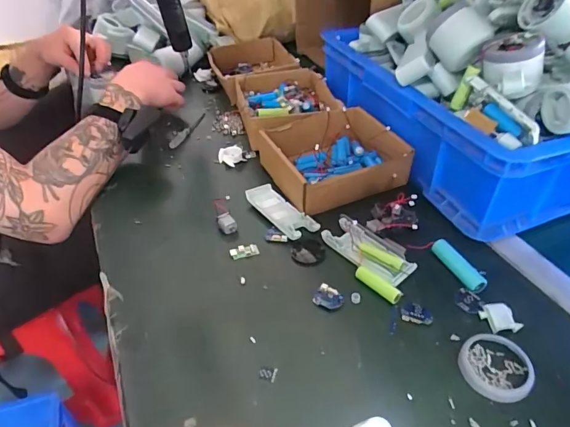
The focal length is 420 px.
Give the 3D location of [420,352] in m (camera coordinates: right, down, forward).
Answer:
(0.122, 0.125, 0.379)

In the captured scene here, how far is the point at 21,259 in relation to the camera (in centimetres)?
73.0

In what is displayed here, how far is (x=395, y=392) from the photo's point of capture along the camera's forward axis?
352 millimetres

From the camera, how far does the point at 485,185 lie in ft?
1.442

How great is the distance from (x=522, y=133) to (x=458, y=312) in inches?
7.73

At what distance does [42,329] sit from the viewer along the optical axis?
33.92 inches

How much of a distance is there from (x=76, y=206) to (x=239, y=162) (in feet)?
0.735

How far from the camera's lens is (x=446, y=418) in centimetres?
33.6

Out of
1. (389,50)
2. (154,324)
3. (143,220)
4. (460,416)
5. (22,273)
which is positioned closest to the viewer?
(460,416)

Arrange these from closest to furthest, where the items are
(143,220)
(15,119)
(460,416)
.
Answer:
(460,416) → (143,220) → (15,119)

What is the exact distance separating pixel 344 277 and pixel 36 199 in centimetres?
36.9

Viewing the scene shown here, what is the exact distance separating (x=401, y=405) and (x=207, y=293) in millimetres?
215

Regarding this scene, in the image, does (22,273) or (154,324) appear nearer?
(154,324)

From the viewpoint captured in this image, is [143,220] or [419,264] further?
[143,220]

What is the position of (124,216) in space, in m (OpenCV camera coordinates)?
(-0.204, 0.004, 0.533)

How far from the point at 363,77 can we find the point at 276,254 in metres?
0.278

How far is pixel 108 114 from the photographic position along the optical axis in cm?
57.2

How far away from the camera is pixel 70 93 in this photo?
81.2cm

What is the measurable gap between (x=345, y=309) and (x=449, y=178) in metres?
0.203

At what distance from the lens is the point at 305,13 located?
33.80 inches

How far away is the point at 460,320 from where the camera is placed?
40.3 centimetres

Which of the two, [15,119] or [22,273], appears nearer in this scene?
[22,273]

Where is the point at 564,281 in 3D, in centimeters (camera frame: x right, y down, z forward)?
(29.4, 7.2, 44.3)
